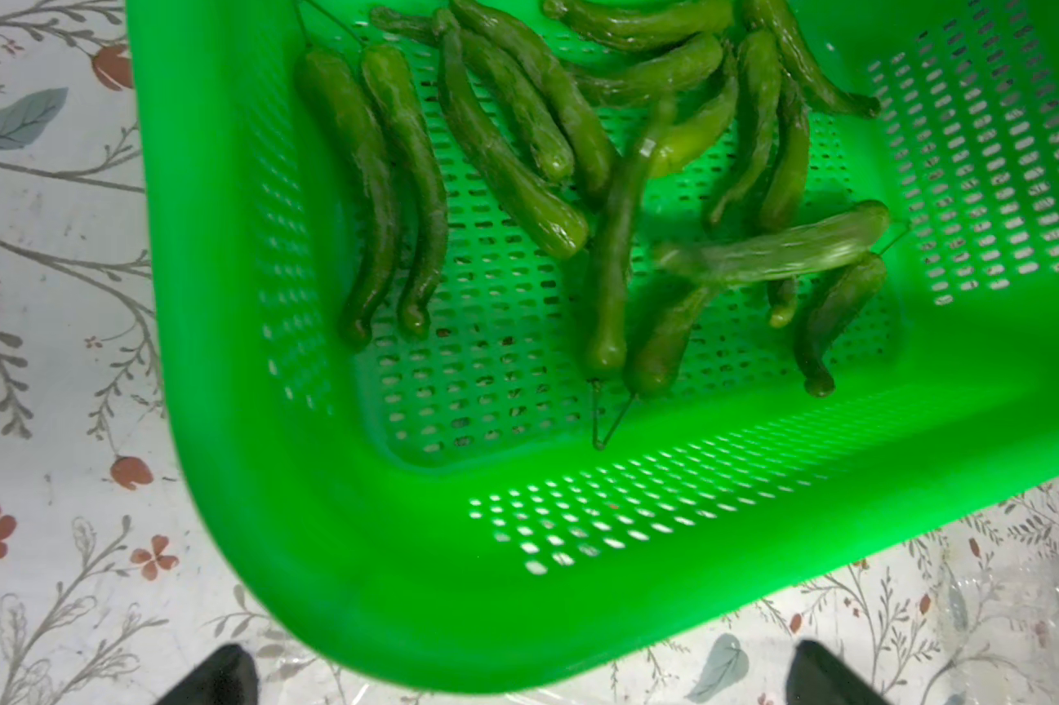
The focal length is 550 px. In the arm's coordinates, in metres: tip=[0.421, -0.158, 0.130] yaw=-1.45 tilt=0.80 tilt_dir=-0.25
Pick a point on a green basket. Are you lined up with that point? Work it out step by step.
Green basket: at (470, 554)
Where the gripper would land if lowered vertically: (490, 650)
Offset right in the image ≈ 0.004 m
Offset up in the image ≈ 0.016 m
Image right, in the arm's axes = (cos(yaw), sin(yaw)) = (cos(-1.45), sin(-1.45)) = (0.121, -0.993)
Image up, in the arm's axes = (-sin(yaw), cos(yaw)) = (0.993, 0.121)
Move = offset right × image right + offset up × image up = 0.004 × (0.121, -0.993) + 0.016 × (0.993, 0.121) = (0.016, -0.002) m
New position = tip + move = (0.421, -0.158) + (0.016, -0.002) = (0.437, -0.160) m
Distance to move = √(0.016² + (-0.002)²) = 0.016 m
Lined up (within 0.02 m)? 0.016 < 0.02, so yes
